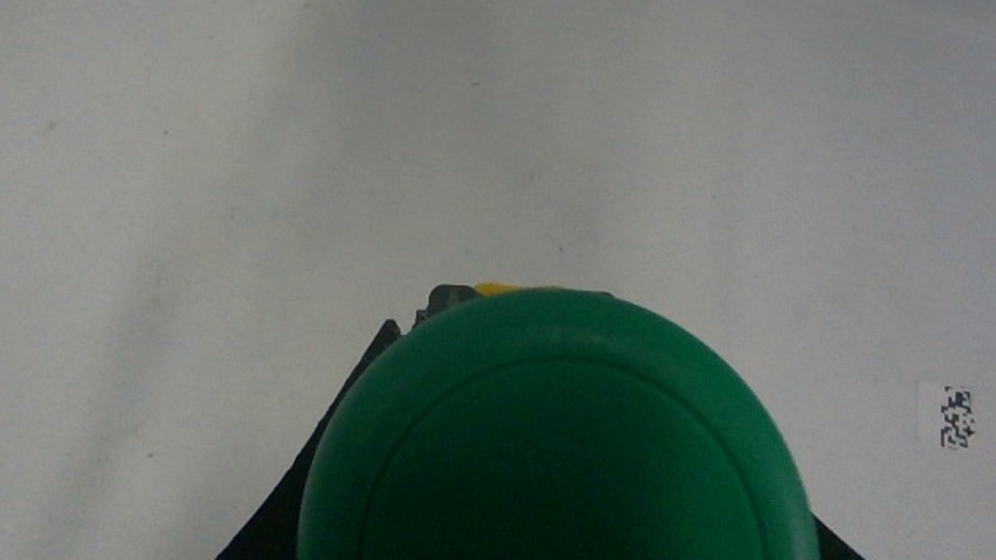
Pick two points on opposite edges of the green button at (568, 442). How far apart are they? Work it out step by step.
True size ≈ 4.2 cm
Endpoints: (318, 442), (784, 442)
Apparent size = 784 - 318 = 466 px
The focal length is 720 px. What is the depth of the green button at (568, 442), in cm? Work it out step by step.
Depth = focal length * true size / apparent size = 720 * 4.2 / 466 = 6.5 cm
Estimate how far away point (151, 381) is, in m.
0.190
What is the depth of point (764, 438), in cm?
6.4
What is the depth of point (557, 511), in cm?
6.1
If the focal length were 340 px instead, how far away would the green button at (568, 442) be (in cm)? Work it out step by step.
Depth = focal length * true size / apparent size = 340 * 4.2 / 466 = 3.1 cm
